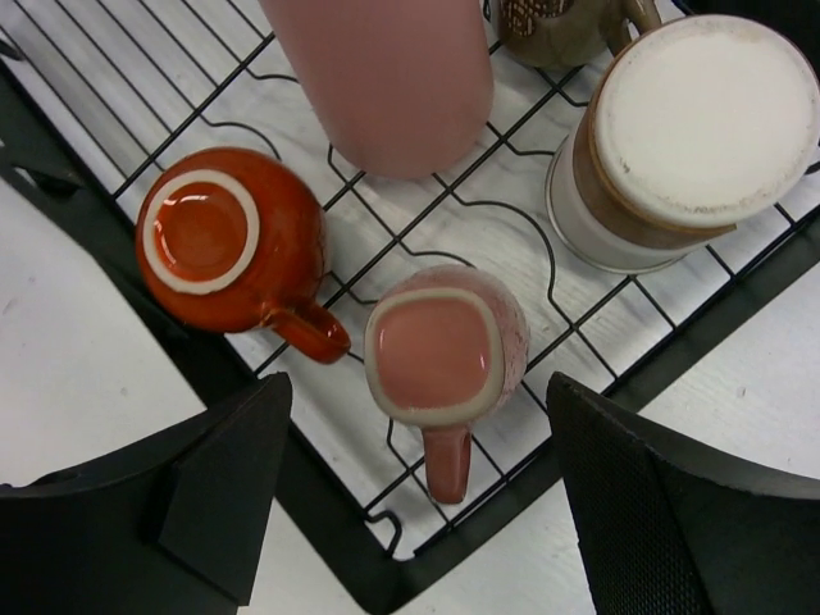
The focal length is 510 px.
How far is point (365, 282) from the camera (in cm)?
25.4
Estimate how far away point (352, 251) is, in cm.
25.5
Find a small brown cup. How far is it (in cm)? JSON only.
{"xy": [551, 26], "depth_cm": 20.7}
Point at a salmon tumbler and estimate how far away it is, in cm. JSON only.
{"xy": [385, 77], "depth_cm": 16.4}
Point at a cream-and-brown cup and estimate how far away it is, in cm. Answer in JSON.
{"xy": [686, 128], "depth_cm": 14.9}
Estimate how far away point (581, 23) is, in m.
0.204
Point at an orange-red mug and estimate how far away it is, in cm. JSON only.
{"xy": [229, 245], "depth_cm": 19.8}
